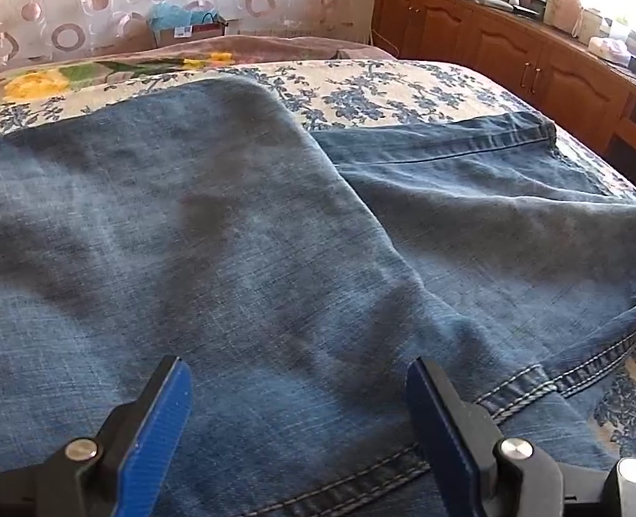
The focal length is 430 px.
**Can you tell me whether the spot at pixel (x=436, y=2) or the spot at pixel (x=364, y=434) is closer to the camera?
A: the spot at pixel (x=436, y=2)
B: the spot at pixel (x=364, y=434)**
B

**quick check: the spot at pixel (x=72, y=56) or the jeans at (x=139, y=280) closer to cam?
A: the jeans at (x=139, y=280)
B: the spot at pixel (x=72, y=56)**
A

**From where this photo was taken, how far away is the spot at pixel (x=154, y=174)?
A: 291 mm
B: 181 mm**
B

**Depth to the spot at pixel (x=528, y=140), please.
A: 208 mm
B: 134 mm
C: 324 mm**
C

